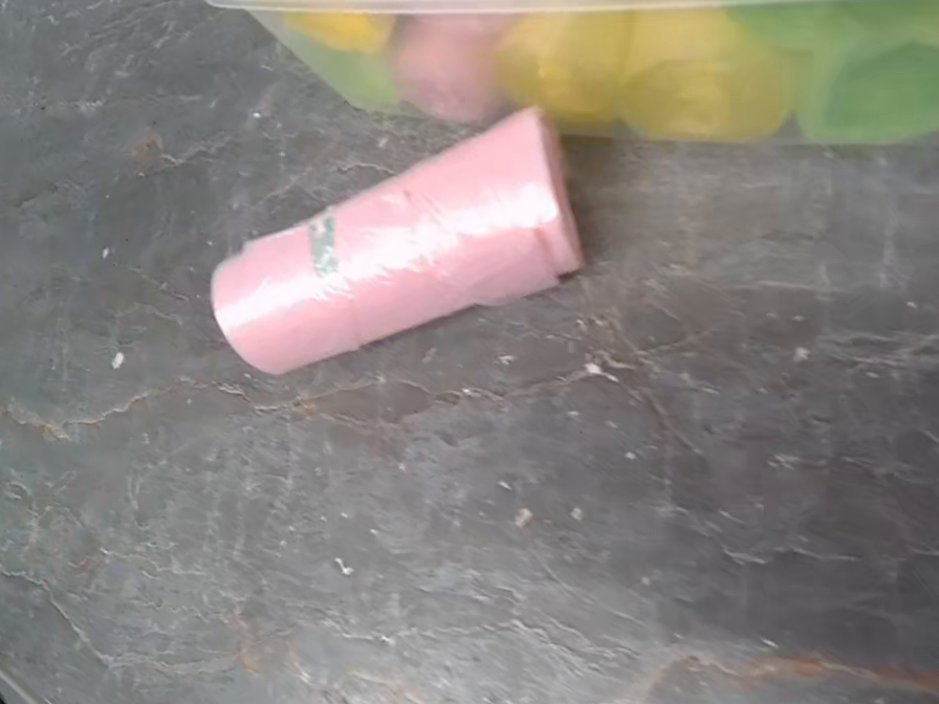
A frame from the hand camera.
the way the green roll @ (895, 57) has to move sideways to be horizontally centred in the shot: left.
direction to move the paler pink roll @ (461, 236) to reach the green roll @ (895, 57), left or right: right
In image terms, the vertical direction the paler pink roll @ (461, 236) must move to reach the green roll @ (895, 57) is up.
